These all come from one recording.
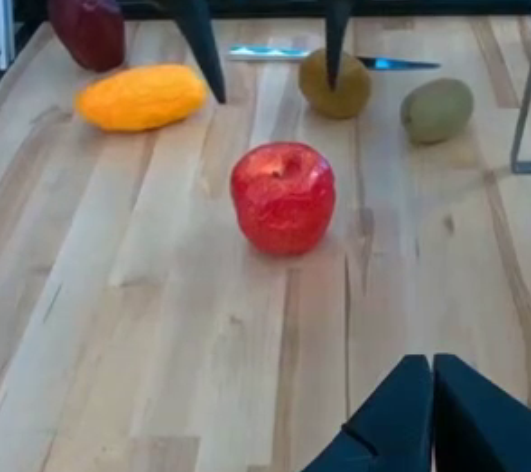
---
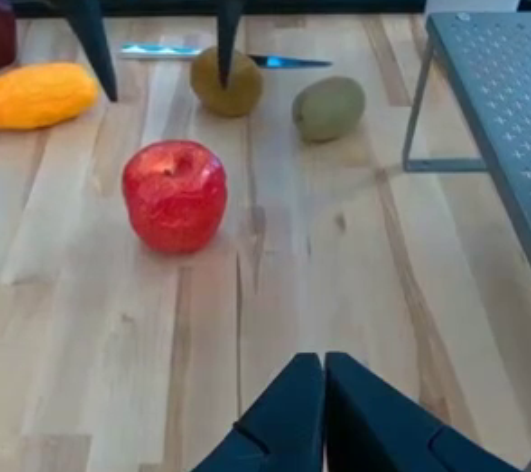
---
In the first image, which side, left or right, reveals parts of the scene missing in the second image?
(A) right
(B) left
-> B
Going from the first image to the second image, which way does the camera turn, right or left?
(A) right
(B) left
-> A
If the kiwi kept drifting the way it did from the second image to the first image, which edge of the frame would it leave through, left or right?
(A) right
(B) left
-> A
